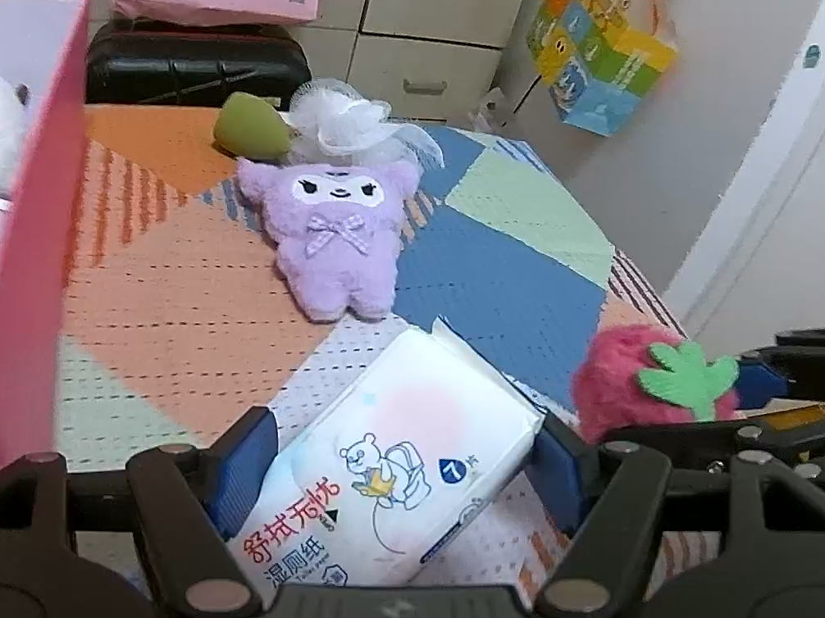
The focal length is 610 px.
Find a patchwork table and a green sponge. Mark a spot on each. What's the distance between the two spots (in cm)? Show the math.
Patchwork table: at (189, 327), depth ~ 27.2 cm
Green sponge: at (251, 126), depth ~ 37.6 cm
Offset in the image plane ~ 11.9 cm
Depth offset = 37.6 - 27.2 = 10.4 cm
Distance = sqrt(offset in the image plane**2 + depth offset**2) = sqrt(11.9**2 + 10.4**2) = 15.8 cm
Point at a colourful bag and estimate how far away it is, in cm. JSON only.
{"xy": [608, 73], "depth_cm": 84.8}
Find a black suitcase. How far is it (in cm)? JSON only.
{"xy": [198, 65], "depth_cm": 81.7}
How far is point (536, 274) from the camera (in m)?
0.377
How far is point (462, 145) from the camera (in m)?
0.494
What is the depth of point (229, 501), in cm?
10.5
